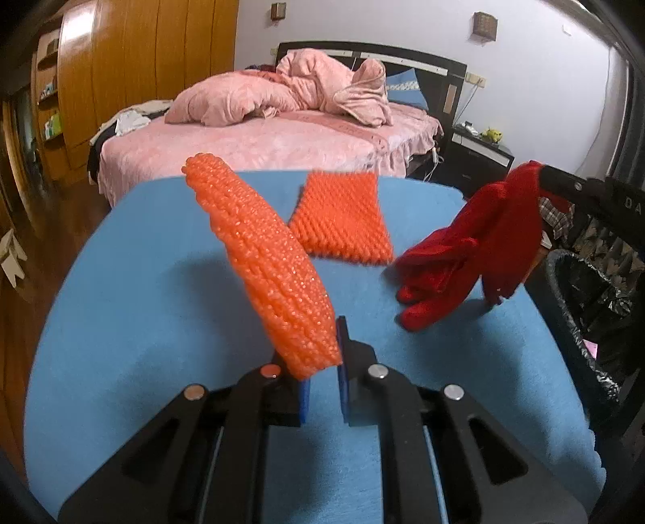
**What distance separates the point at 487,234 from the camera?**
148 mm

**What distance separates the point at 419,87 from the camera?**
1549 mm

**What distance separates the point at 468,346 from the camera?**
182 mm

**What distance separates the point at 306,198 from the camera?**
283 mm

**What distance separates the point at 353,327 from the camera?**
189 mm

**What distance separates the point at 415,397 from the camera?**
64 mm

